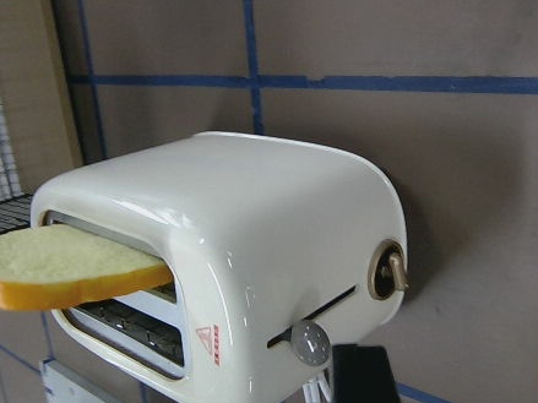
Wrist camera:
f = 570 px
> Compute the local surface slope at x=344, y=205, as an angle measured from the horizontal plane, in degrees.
77 degrees.
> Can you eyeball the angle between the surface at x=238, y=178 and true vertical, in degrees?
3 degrees.
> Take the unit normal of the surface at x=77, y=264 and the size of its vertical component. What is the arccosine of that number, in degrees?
86 degrees.
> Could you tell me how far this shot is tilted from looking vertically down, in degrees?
40 degrees.
